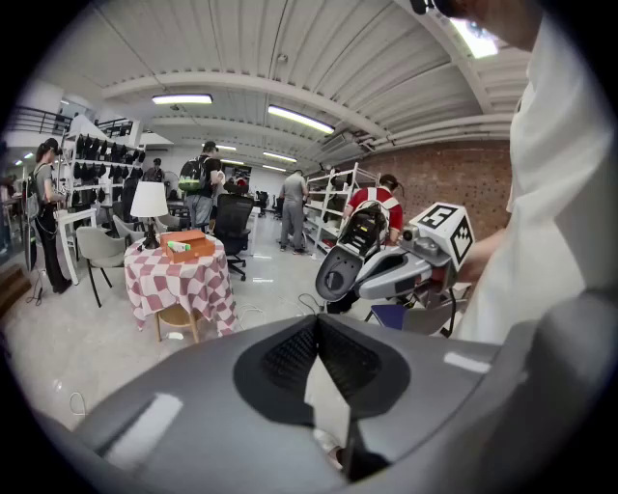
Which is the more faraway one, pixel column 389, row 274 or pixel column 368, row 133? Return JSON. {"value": "pixel column 368, row 133"}
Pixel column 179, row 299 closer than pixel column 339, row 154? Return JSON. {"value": true}
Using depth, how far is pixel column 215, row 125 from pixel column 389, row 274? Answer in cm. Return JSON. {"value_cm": 488}
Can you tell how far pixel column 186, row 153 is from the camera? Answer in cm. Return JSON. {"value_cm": 365}
